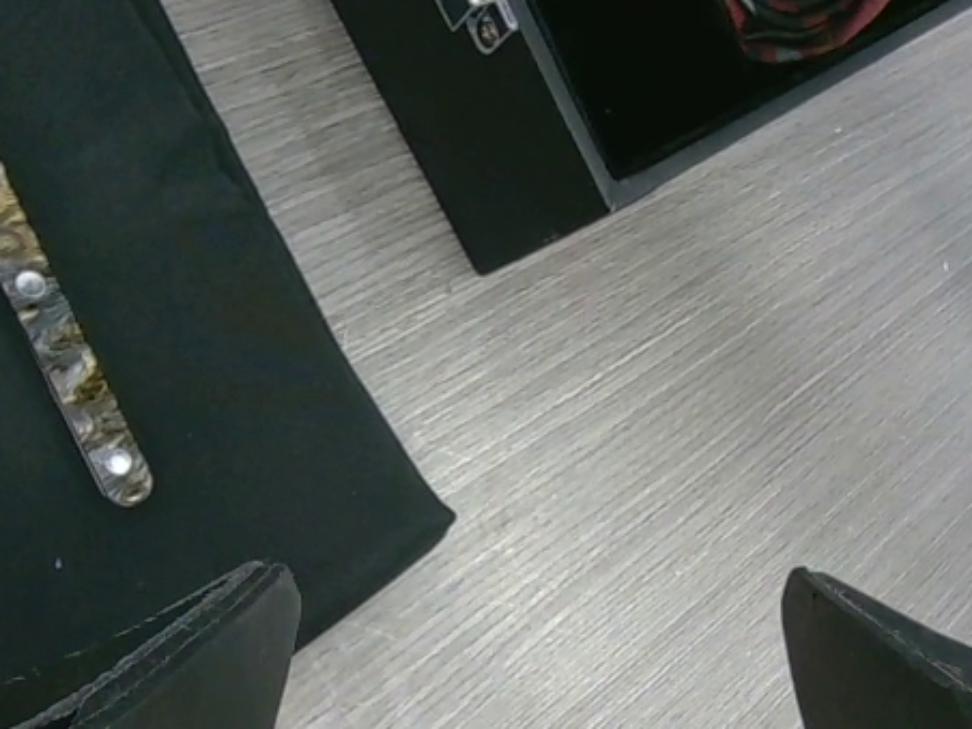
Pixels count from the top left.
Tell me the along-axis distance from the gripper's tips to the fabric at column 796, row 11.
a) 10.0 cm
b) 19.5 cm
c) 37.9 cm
b) 19.5 cm
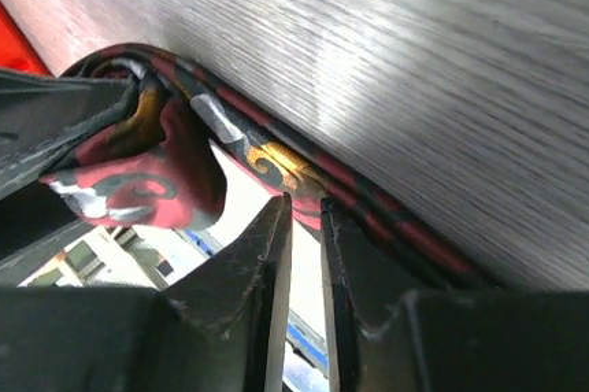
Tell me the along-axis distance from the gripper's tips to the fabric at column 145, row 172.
0.7 cm
